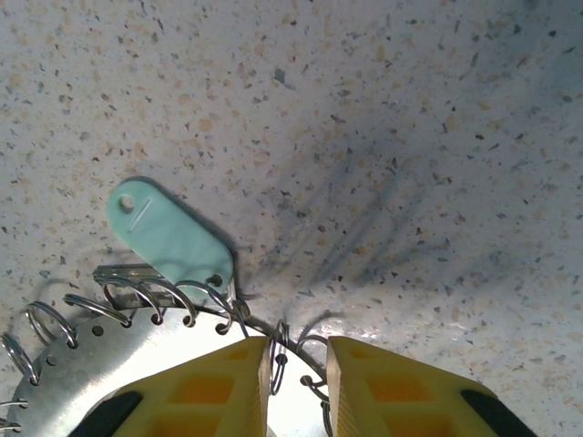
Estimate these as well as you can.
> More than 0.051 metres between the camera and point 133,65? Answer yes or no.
Yes
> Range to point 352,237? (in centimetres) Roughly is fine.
It's about 11 centimetres away.
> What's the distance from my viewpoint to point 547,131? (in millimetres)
About 98 millimetres.
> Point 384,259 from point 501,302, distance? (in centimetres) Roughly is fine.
I get 4 centimetres.
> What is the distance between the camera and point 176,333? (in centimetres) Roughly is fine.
About 12 centimetres.
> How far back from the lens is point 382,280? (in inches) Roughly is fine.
Roughly 4 inches from the viewpoint.
